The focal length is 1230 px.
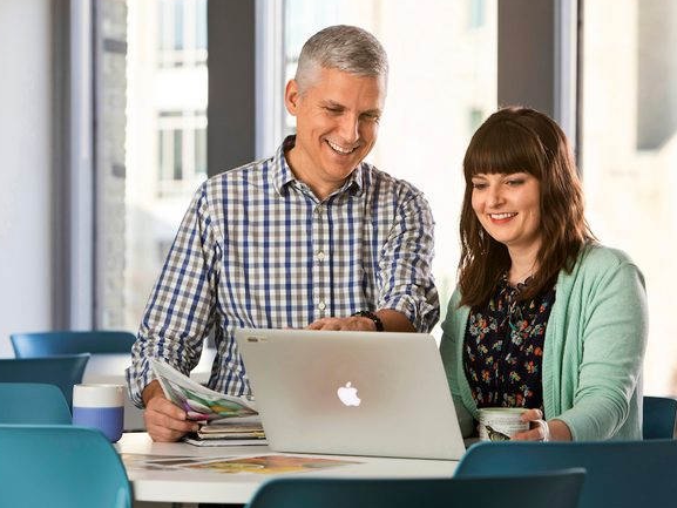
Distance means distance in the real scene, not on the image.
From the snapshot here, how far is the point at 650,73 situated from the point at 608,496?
10.6 ft

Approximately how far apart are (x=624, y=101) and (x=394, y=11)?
1179 millimetres

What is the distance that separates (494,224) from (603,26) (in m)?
2.49

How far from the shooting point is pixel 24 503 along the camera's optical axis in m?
1.92

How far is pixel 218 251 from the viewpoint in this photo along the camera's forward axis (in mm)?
2830

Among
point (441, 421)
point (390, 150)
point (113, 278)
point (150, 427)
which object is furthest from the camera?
point (113, 278)

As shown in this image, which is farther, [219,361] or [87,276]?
[87,276]

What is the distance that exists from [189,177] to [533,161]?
12.0 ft

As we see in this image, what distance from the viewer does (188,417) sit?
2448 millimetres

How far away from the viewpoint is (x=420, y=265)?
9.27 ft

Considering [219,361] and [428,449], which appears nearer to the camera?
[428,449]

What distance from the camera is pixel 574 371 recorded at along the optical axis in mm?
2453

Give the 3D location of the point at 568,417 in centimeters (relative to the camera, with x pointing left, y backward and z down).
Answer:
(-43, -227, 30)

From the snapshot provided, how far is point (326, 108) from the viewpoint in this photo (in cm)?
270

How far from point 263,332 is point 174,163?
405 cm

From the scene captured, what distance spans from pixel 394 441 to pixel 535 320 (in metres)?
0.54

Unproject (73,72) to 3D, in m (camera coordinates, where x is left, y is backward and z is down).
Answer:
(1.40, -6.49, -0.96)

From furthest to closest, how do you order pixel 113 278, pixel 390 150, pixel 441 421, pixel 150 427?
pixel 113 278 → pixel 390 150 → pixel 150 427 → pixel 441 421

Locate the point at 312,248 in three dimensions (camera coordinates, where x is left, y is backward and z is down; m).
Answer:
(0.06, -2.84, -0.01)

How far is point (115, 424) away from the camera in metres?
2.44

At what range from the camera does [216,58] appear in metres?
5.78

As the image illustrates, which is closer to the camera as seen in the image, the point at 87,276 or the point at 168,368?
the point at 168,368

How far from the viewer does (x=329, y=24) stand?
18.5 ft
